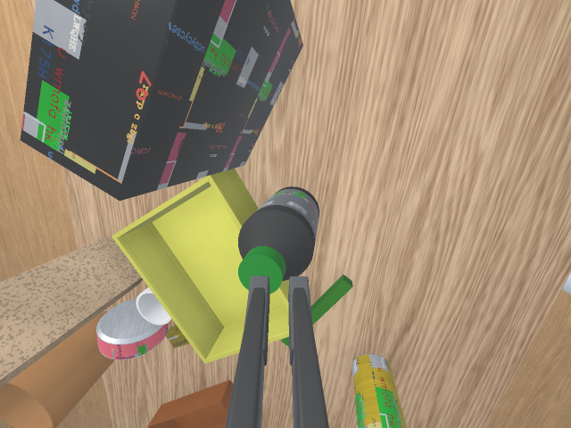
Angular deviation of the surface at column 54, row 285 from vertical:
0 deg
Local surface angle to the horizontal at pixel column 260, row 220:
56 deg
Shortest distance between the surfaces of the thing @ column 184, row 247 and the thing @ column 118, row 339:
4.8 centimeters
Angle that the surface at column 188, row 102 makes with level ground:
90 deg
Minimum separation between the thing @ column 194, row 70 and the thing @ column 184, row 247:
0.9 centimeters
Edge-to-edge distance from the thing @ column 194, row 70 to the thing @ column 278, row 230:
4.9 centimeters
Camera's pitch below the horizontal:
70 deg
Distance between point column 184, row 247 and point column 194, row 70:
26.4 centimeters
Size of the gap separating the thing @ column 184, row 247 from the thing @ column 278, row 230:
0.5 centimeters
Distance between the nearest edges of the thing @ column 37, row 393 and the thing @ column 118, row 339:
2.6 centimeters
